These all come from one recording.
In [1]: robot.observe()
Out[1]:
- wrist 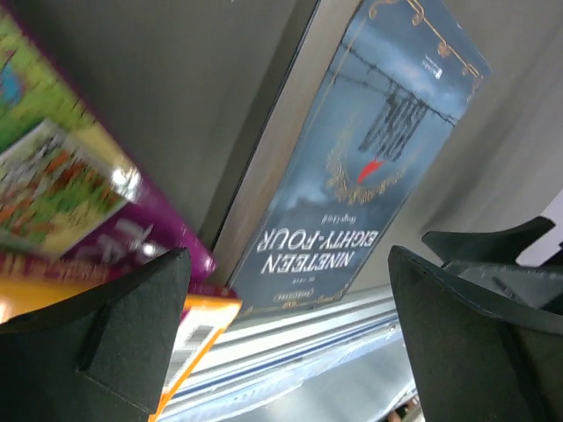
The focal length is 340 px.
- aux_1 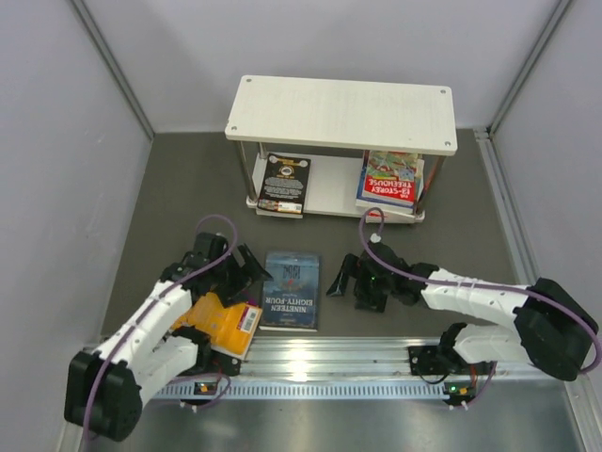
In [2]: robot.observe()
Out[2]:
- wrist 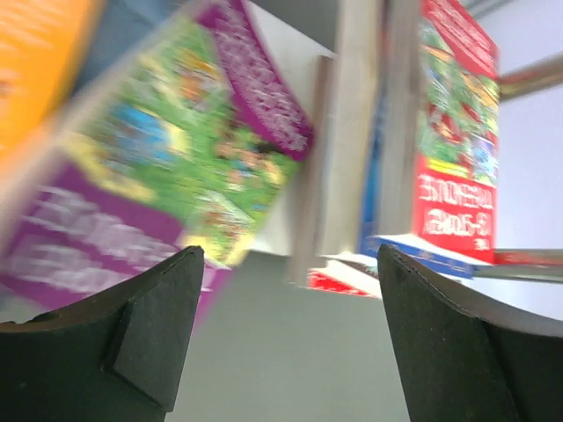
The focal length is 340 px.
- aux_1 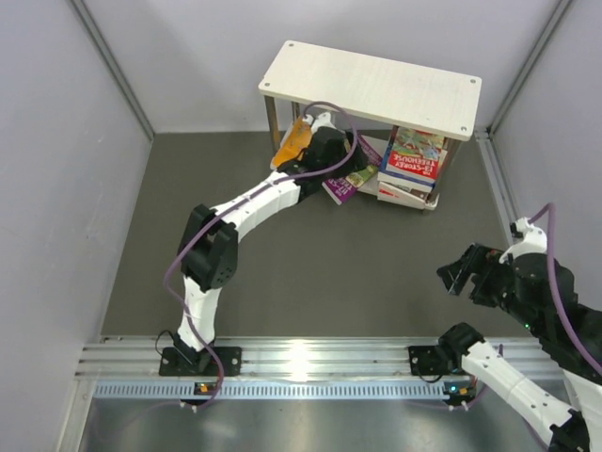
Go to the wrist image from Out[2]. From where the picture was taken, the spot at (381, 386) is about 16.4 inches away.
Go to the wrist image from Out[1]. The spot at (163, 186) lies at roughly 6.2 inches from the camera.
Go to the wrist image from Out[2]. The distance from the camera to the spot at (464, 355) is 2.9 inches.
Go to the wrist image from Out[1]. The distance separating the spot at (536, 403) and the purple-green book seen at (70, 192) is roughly 5.3 inches.
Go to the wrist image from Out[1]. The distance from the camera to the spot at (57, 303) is 3.4 inches.
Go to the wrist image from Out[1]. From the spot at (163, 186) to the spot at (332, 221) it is 4.2 inches.
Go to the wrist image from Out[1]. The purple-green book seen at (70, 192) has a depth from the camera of 4.5 inches.
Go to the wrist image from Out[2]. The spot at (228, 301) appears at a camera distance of 12.4 inches.
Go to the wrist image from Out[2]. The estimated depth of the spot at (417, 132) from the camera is 8.8 inches.
